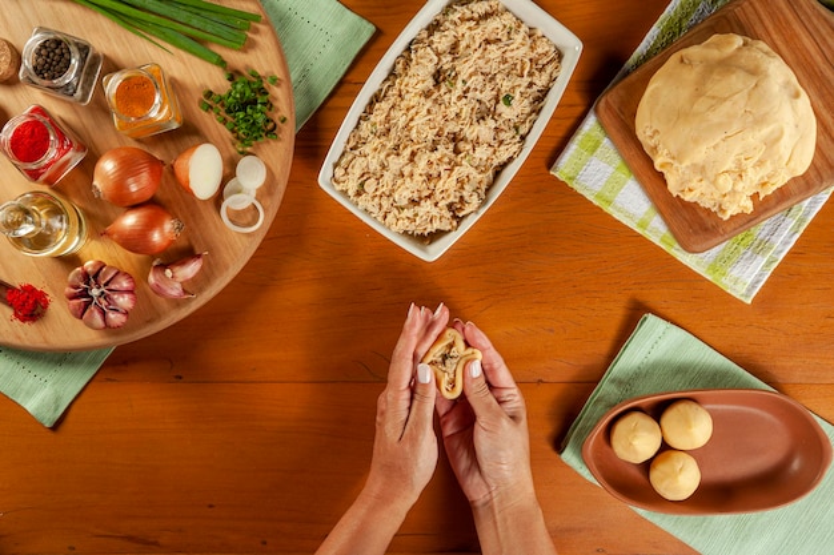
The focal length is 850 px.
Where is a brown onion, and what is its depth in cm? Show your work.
Pixel: (145, 229)
Edges: (101, 232), (184, 226)
Size in pixels = √((184 − 101)² + (232 − 226)²) = 83 px
Real size ≈ 7.6 cm
Distance = focal length × real size / size in pixels = 850 × 7.6 / 83 = 77.8 cm
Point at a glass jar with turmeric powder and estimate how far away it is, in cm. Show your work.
Pixel: (141, 101)
Edges: (109, 73), (175, 128)
Size in pixels = √((175 − 109)² + (128 − 73)²) = 86 px
Real size ≈ 7.7 cm
Distance = focal length × real size / size in pixels = 850 × 7.7 / 86 = 76.1 cm
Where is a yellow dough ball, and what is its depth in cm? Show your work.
Pixel: (636, 437)
Edges: (614, 453), (654, 421)
Size in pixels = √((654 − 614)² + (453 − 421)²) = 51 px
Real size ≈ 5.0 cm
Distance = focal length × real size / size in pixels = 850 × 5.0 / 51 = 83.3 cm
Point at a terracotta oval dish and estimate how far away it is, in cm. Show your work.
Pixel: (729, 461)
Edges: (585, 461), (830, 447)
Size in pixels = √((830 − 585)² + (461 − 447)²) = 245 px
Real size ≈ 24.8 cm
Distance = focal length × real size / size in pixels = 850 × 24.8 / 245 = 86.0 cm
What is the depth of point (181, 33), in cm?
79.5
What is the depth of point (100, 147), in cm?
80.5
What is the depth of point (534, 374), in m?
0.88
